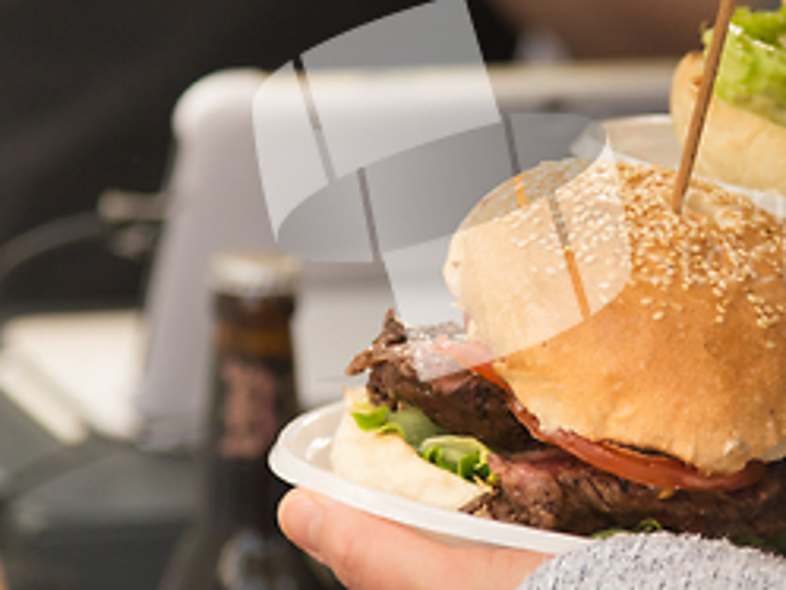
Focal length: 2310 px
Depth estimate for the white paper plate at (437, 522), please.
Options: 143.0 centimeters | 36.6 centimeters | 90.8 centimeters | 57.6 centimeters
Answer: 57.6 centimeters
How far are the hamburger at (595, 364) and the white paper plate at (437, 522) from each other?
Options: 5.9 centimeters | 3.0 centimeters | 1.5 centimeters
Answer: 5.9 centimeters
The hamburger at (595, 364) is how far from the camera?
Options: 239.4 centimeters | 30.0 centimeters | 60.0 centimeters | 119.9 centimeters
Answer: 60.0 centimeters
